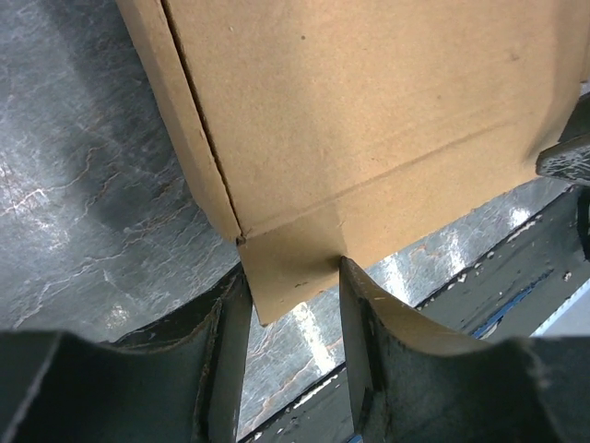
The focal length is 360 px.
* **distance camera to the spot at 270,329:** 7.4 inches
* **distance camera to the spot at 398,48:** 4.8 inches
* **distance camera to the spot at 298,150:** 4.6 inches
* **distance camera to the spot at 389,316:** 3.5 inches
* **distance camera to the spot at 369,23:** 4.5 inches
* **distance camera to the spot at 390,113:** 5.0 inches
